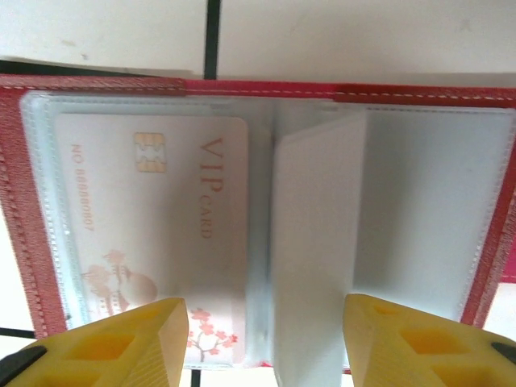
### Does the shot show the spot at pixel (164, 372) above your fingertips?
no

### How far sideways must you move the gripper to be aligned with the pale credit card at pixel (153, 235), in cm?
left 3.5 centimetres

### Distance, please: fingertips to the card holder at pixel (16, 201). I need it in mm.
85 millimetres

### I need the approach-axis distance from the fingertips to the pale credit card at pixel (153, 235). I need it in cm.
1.6 centimetres

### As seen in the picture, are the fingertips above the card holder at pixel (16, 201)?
no

